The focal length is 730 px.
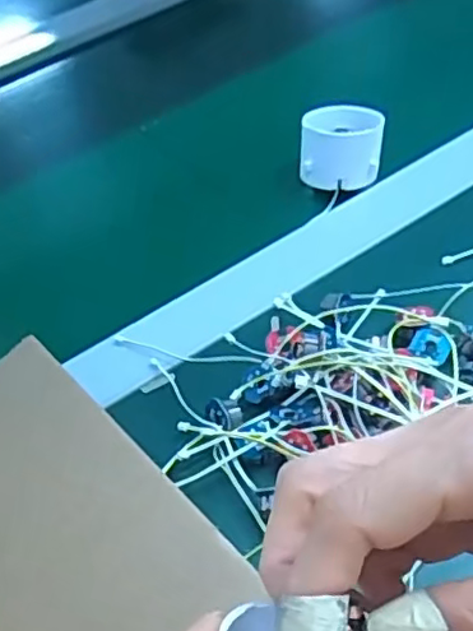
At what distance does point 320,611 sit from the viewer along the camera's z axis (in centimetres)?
15.5

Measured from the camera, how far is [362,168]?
1.605 feet

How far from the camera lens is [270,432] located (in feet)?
1.12

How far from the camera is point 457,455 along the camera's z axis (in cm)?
16.5

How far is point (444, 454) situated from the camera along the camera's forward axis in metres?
0.17

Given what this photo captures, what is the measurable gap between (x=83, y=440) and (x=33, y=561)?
5.2 cm

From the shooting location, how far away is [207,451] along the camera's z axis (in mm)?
347

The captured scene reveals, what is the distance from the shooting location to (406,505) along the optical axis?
16.2 centimetres

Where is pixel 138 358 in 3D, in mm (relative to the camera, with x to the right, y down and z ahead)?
(-53, 26, 393)

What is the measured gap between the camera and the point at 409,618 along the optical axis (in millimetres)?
166

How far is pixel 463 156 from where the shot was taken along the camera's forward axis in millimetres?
531

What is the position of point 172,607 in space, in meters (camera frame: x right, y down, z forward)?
(-0.022, 0.104, 0.245)

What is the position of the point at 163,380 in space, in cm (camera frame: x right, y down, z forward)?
(-3.9, 3.6, 38.4)

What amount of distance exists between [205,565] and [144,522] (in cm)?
3.0
